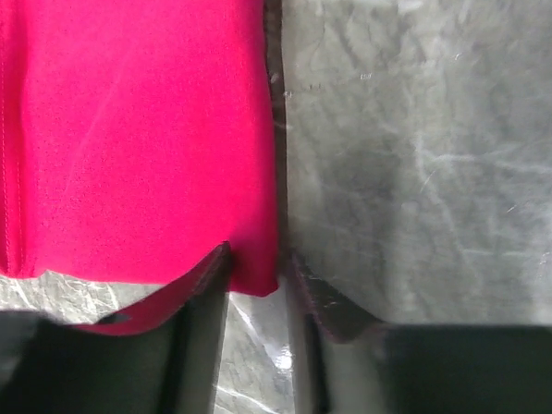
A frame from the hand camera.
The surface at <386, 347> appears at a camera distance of 32 millimetres.
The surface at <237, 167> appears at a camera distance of 152 millimetres.
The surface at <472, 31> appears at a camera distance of 123 millimetres.
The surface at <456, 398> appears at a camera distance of 29 millimetres.
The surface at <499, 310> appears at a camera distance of 123 millimetres.
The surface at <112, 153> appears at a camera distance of 179 millimetres.
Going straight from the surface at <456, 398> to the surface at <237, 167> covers 130 millimetres.
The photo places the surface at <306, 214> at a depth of 151 millimetres.
